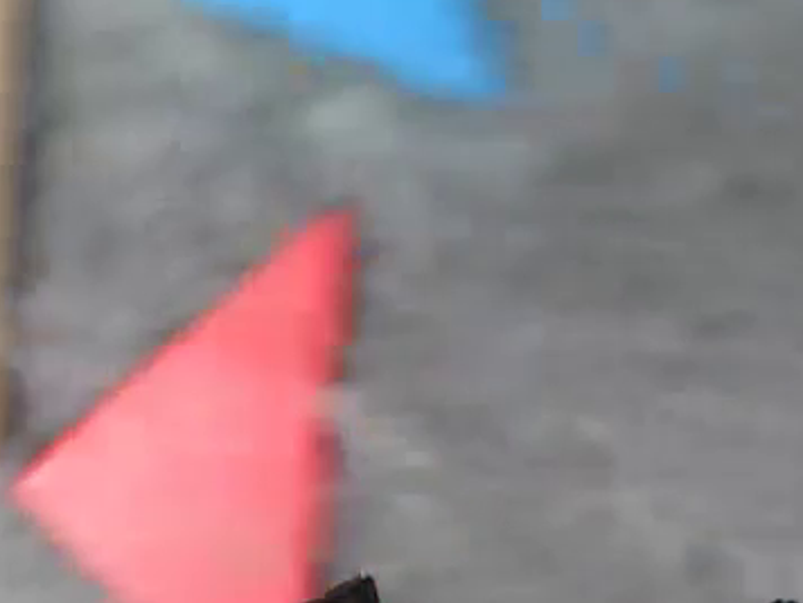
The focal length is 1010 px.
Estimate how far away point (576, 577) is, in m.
0.179
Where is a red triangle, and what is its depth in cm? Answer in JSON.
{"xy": [186, 493], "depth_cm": 16.7}
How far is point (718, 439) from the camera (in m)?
0.171
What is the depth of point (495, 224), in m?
0.160
